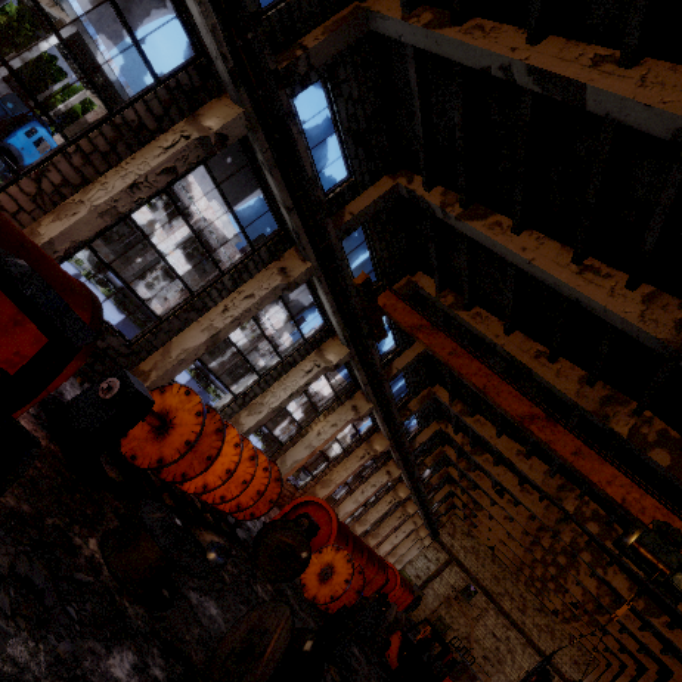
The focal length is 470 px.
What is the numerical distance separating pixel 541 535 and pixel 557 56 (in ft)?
89.0

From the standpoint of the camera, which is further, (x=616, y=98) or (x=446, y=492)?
(x=446, y=492)

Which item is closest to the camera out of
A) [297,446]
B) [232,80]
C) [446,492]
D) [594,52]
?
[594,52]

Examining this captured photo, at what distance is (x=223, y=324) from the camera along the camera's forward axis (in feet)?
42.7

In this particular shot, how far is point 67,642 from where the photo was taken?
464 cm

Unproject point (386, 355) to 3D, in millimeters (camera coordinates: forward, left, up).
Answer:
(21044, -2037, -738)

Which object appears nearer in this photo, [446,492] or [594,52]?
[594,52]

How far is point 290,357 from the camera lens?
16.7 metres

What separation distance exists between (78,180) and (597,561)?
2633 centimetres

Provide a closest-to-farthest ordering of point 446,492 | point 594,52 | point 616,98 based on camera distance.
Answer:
point 616,98 → point 594,52 → point 446,492

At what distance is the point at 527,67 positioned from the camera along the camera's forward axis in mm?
8463

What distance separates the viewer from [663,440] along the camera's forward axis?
12640 mm

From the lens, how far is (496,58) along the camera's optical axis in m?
8.88

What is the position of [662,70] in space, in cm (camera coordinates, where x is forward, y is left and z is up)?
(748, -486, 403)

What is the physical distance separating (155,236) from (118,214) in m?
24.6

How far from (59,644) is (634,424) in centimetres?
1411

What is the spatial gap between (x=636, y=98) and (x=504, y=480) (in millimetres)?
22442

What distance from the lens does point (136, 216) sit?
1225 inches

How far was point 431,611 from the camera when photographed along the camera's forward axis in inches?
1617

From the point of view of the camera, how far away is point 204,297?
42.9 ft

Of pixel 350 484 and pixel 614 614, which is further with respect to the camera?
pixel 350 484

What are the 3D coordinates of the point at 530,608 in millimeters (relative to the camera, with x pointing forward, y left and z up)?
(40381, -17394, -24607)

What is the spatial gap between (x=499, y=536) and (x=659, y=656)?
45.6ft
